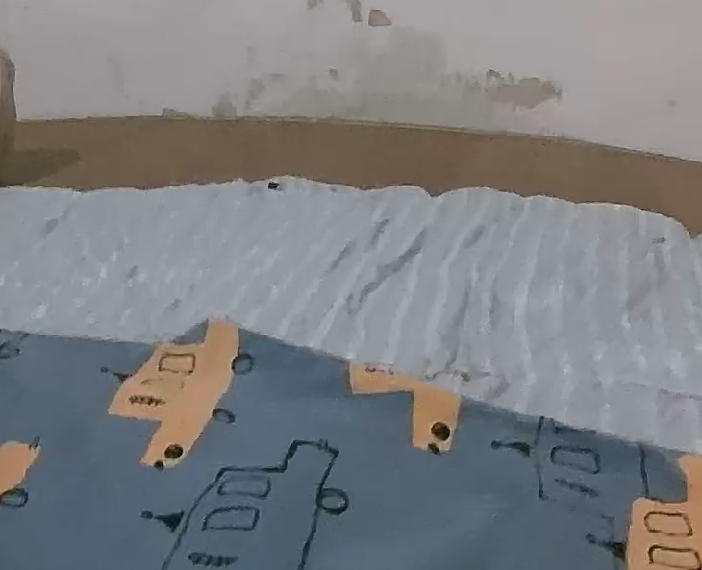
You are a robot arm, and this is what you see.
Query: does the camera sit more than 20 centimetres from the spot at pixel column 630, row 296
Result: Yes
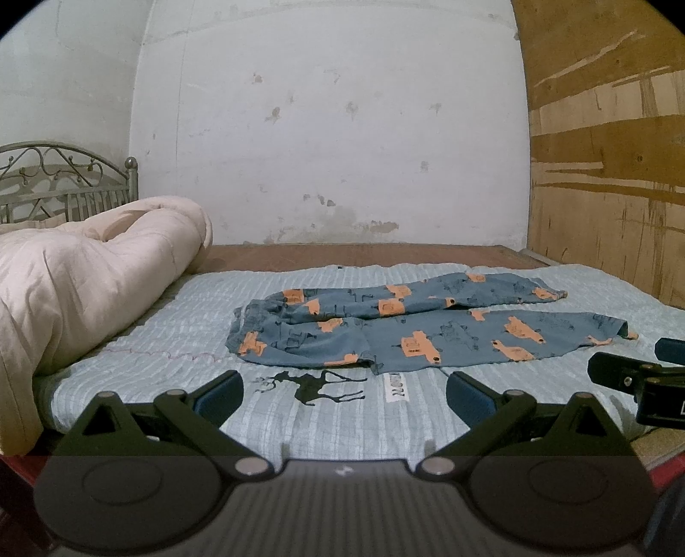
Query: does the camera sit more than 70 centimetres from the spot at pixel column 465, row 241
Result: Yes
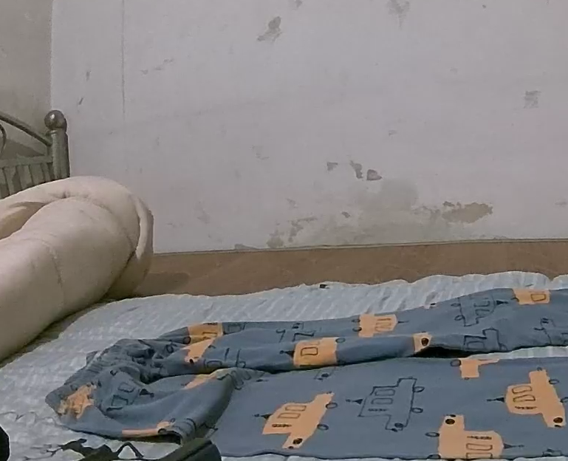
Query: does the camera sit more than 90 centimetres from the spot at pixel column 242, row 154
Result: Yes
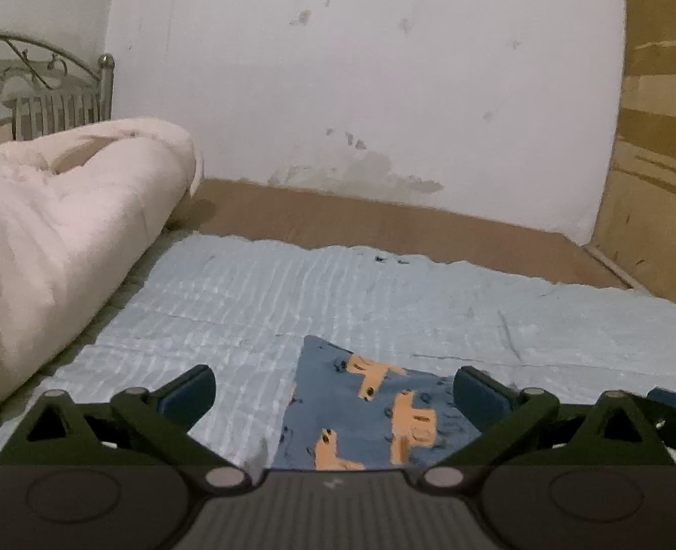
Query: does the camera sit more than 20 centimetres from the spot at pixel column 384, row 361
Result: Yes
